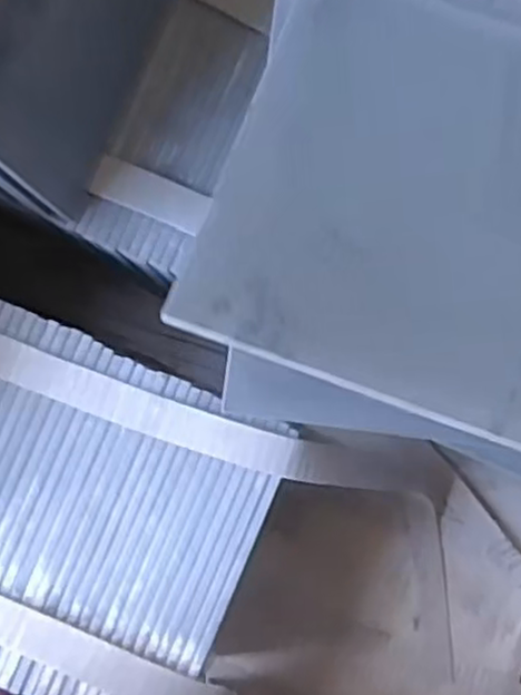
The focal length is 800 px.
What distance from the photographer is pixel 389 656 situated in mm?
1036

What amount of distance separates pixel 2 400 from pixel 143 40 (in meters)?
0.34

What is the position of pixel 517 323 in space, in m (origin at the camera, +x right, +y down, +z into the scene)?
(0.156, -0.015, 0.495)

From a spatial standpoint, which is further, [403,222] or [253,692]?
[253,692]

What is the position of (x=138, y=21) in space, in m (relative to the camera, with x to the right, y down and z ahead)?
(-0.107, -0.285, 0.693)

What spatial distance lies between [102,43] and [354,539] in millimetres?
658

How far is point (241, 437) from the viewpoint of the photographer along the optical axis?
0.71 metres

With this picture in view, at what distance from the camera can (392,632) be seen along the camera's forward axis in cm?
103.4

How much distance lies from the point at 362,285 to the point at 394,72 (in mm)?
160

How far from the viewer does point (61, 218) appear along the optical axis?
702 mm

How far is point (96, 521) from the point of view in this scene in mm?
713

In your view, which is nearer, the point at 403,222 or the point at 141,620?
the point at 403,222

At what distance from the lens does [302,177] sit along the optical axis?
50.2 cm

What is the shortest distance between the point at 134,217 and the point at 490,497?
58.7 centimetres

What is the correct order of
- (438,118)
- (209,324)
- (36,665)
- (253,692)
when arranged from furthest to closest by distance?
(253,692), (36,665), (438,118), (209,324)

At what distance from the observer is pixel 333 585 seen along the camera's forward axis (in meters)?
1.02

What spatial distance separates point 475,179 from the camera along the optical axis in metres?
0.53

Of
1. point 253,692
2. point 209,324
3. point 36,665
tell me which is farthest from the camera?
point 253,692

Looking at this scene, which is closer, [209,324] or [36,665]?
[209,324]

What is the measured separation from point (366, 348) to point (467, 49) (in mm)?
244

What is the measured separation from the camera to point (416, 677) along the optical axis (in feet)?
3.41

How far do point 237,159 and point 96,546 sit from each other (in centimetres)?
38.7

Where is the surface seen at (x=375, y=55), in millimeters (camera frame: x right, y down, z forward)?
(77, -198, 543)
